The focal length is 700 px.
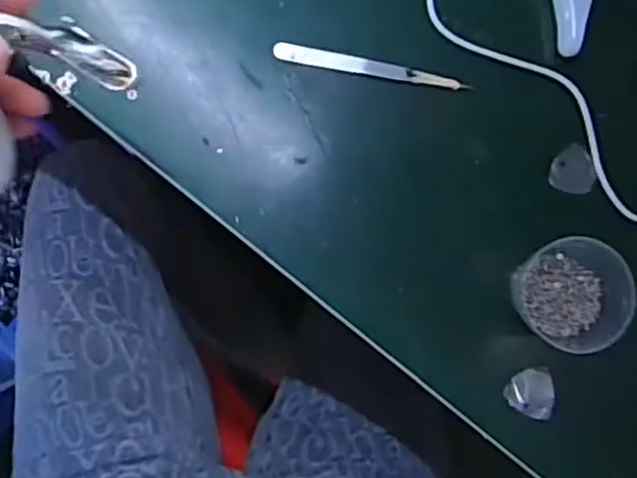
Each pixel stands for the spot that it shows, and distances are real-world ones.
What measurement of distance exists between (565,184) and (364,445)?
28.6cm

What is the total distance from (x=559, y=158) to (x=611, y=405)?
166mm

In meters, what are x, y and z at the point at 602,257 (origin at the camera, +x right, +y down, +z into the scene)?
(0.167, 0.011, 0.424)

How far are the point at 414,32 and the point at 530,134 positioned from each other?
0.328 ft

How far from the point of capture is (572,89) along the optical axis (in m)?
0.457

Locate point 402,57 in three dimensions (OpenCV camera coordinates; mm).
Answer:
(54, -117, 452)

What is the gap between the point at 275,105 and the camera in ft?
1.443

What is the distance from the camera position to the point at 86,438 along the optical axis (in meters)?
0.544

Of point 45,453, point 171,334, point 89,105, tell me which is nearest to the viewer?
point 89,105

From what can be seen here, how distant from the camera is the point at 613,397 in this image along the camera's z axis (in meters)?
0.479

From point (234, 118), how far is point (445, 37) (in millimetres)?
148

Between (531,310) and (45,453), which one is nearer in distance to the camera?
(531,310)

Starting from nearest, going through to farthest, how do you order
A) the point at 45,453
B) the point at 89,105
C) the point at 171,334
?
1. the point at 89,105
2. the point at 45,453
3. the point at 171,334

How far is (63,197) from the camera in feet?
2.128

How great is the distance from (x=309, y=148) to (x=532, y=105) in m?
0.147

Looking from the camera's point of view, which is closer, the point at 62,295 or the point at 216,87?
the point at 216,87

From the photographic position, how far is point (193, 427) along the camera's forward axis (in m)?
0.592

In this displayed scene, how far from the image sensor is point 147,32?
17.12 inches

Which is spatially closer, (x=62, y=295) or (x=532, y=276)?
(x=532, y=276)

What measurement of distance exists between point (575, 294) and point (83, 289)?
0.398 metres

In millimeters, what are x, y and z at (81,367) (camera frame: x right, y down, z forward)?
(-194, 105, 569)

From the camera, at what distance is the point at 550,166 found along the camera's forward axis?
46.3cm

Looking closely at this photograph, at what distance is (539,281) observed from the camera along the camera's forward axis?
0.437m
